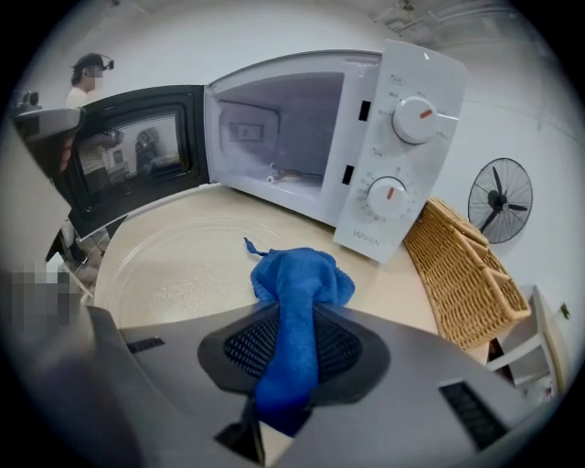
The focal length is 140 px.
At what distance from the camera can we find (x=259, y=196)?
0.271 metres

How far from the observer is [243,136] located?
344 millimetres

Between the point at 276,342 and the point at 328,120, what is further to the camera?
the point at 328,120

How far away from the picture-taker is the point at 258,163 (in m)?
0.395

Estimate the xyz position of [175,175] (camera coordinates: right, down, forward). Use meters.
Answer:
(-0.277, -0.135, 0.241)

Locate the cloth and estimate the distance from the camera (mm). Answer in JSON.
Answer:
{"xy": [297, 280], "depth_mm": 104}

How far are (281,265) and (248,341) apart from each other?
62 mm

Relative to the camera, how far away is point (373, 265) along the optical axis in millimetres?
184

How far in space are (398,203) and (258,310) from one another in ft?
0.491

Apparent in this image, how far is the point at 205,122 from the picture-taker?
0.733ft

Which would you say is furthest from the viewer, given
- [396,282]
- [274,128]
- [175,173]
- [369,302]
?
[274,128]

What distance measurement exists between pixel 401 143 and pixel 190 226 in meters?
0.303

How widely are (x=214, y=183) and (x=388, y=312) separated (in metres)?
0.441

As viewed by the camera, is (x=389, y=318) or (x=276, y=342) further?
(x=389, y=318)

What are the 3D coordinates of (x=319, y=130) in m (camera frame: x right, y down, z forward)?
(0.068, -0.305, 0.342)

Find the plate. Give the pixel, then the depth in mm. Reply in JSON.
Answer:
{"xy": [174, 266], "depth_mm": 138}

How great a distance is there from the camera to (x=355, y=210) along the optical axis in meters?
0.152

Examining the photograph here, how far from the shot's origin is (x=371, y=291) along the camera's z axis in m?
0.152

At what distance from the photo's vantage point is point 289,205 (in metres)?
0.242
